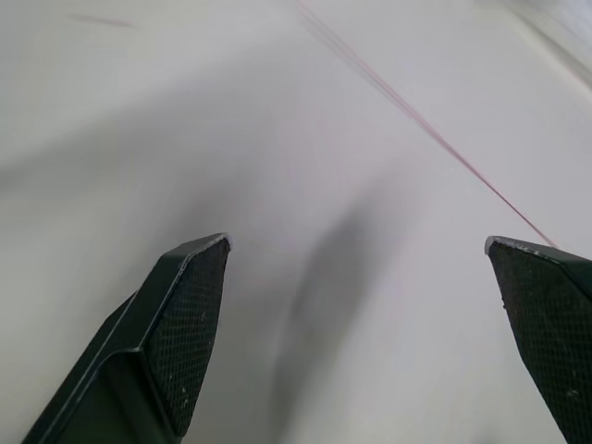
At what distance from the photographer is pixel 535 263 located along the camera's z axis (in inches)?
3.07

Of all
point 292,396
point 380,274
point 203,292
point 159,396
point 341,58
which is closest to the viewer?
point 159,396

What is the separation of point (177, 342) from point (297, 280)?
0.296 ft

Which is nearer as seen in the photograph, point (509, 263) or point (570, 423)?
point (570, 423)

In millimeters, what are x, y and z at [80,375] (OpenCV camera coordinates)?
(-31, 23, 54)

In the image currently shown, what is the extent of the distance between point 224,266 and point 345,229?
3.53 inches

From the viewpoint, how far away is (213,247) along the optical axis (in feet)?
0.29

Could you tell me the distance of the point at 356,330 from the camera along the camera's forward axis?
0.509 ft

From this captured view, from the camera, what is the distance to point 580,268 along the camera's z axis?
0.228 ft

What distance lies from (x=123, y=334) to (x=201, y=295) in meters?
0.02

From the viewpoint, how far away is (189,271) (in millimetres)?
73

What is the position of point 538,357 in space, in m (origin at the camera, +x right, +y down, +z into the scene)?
(0.053, 0.029, 0.077)

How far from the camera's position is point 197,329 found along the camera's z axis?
78 mm

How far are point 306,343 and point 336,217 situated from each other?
0.209 ft

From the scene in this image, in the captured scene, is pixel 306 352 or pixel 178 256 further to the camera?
pixel 306 352

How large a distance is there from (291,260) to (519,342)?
9.1 centimetres

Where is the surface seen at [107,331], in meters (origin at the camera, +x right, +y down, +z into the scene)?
(-0.030, 0.018, 0.060)

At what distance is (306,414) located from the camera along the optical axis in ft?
0.43

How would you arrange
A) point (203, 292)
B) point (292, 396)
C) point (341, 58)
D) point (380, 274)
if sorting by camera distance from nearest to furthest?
point (203, 292), point (292, 396), point (380, 274), point (341, 58)

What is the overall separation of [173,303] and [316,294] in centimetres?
9.7

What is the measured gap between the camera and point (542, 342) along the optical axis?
7.6cm

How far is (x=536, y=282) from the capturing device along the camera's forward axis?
0.08m

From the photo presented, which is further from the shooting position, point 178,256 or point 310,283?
point 310,283
